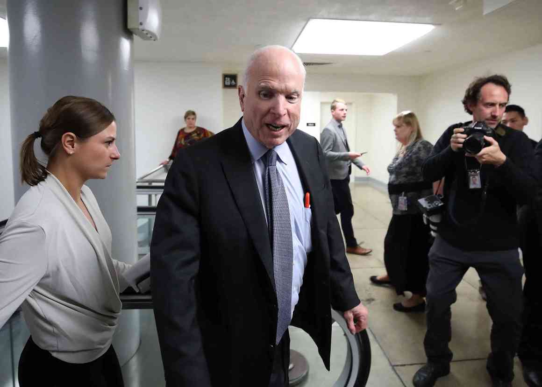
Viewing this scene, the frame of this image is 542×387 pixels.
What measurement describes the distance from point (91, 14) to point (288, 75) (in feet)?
4.72

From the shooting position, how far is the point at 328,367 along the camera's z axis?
138 centimetres

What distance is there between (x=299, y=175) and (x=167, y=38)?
16.2 ft

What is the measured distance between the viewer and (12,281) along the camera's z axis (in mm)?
961

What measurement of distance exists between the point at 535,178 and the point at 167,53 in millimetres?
6083

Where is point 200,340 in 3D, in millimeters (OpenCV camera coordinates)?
(-187, 391, 1069)

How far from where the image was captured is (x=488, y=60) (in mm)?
6695

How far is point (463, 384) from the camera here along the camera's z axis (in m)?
2.39

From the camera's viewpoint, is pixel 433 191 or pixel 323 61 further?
pixel 323 61

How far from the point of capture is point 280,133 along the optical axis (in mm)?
1128

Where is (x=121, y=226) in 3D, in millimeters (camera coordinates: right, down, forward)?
(-872, 194, 2348)

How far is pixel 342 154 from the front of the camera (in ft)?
14.5

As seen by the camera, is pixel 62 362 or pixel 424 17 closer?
pixel 62 362

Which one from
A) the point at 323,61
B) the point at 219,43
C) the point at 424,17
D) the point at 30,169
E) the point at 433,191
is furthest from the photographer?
the point at 323,61

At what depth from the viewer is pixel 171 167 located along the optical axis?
1075 millimetres

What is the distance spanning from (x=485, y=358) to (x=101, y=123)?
277 cm

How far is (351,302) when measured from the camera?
1.42 metres

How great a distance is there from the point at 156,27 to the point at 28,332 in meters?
1.76

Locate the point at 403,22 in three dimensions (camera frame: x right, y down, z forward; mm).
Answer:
(1506, -1937, 4551)

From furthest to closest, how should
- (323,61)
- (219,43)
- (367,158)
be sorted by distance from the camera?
(367,158), (323,61), (219,43)

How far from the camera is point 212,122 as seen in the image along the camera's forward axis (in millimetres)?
7848

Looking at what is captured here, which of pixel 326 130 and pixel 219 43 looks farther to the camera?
pixel 219 43

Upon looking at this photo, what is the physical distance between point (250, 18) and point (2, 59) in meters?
4.78
